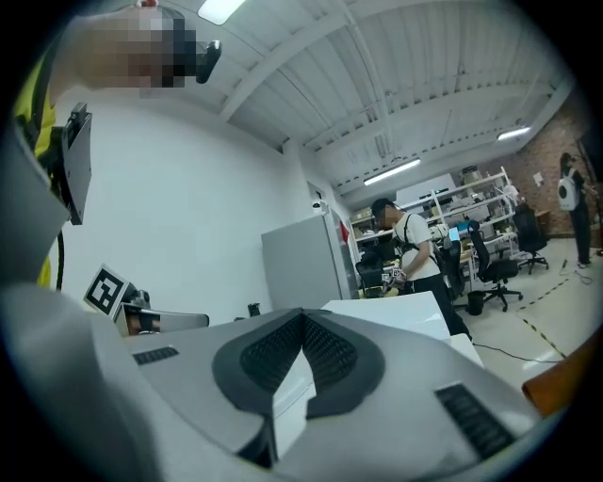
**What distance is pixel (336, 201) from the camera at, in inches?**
125.4 in

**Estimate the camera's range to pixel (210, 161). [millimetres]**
926 mm

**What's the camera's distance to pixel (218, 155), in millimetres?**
991 mm

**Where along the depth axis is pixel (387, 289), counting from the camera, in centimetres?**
117.0 cm

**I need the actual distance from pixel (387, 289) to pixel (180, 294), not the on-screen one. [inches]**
61.9 in

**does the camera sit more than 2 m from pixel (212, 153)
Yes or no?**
no

